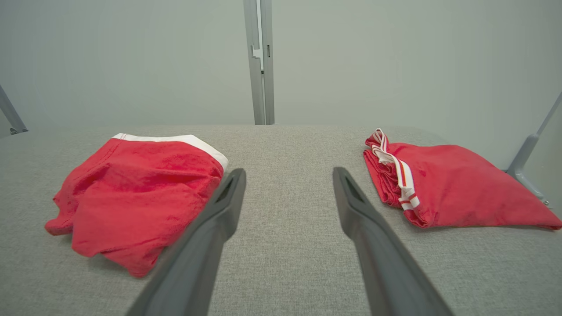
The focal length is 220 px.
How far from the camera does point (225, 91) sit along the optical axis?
2.439ft

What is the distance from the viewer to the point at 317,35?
64.7cm

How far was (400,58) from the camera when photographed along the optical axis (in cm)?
65.8

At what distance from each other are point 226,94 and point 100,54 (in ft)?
1.428

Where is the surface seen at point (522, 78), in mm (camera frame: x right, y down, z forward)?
(763, -254, 643)

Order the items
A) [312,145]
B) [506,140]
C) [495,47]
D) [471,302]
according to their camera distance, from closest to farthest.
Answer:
[471,302]
[312,145]
[495,47]
[506,140]

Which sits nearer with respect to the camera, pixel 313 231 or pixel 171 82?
pixel 313 231

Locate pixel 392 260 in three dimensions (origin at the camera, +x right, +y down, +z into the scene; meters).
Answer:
(0.033, 0.031, 0.065)

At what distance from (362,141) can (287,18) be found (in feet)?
1.514

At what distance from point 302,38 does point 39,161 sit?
26.76 inches

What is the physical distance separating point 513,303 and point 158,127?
0.596 m

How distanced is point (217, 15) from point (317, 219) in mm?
665

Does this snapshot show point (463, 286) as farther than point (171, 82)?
No

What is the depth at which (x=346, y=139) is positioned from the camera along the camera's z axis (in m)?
0.416

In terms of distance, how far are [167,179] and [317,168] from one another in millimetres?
200

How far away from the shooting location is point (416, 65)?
66.4 cm

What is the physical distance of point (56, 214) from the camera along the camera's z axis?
0.250 metres

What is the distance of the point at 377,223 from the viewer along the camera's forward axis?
0.076 meters

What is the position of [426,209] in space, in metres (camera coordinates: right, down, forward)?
(0.151, 0.053, 0.222)

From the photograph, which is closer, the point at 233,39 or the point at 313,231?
the point at 313,231

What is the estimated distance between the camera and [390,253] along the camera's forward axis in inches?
2.62

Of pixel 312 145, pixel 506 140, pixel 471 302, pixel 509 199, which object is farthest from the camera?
pixel 506 140

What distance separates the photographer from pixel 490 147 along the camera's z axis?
78.3 centimetres
